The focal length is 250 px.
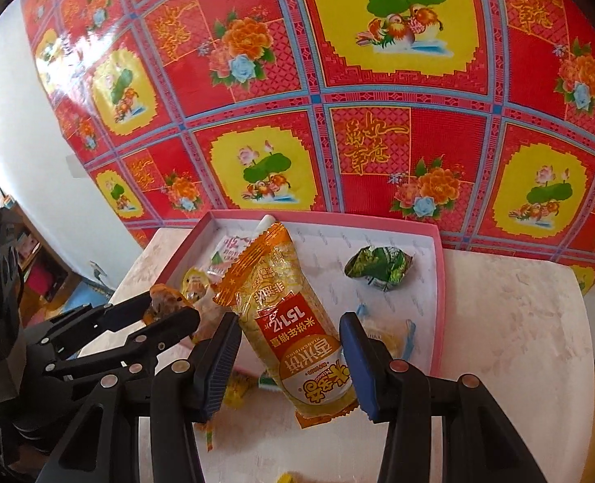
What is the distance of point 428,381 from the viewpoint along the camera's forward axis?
6.3 centimetres

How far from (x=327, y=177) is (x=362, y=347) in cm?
17.7

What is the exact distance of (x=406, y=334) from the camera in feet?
0.54

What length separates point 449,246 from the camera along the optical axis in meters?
0.24

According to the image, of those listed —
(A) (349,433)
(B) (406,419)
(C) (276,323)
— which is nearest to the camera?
(B) (406,419)

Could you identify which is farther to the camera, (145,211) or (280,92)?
(145,211)

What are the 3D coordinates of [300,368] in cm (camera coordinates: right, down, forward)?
(0.2, 5.7, 10.2)

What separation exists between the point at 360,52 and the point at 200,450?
331 mm

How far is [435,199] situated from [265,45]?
0.20m

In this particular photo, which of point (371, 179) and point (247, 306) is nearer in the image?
point (247, 306)

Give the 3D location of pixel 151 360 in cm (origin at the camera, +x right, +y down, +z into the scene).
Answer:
(-7.6, 6.1, 10.4)

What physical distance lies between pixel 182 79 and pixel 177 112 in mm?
40

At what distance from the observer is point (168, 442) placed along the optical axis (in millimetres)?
40

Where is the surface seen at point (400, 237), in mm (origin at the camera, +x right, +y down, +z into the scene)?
(106, -5, 242)

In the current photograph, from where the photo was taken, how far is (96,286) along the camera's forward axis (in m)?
1.16

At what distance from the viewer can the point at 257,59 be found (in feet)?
0.53

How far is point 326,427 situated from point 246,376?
74 millimetres

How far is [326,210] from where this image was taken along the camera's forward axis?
0.861ft

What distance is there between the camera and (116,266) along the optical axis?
2.262 feet

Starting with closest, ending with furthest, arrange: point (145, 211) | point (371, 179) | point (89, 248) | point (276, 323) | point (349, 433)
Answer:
point (276, 323)
point (349, 433)
point (371, 179)
point (145, 211)
point (89, 248)

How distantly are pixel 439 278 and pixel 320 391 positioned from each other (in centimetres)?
14.4

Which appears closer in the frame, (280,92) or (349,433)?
(349,433)

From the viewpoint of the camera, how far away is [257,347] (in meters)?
0.11
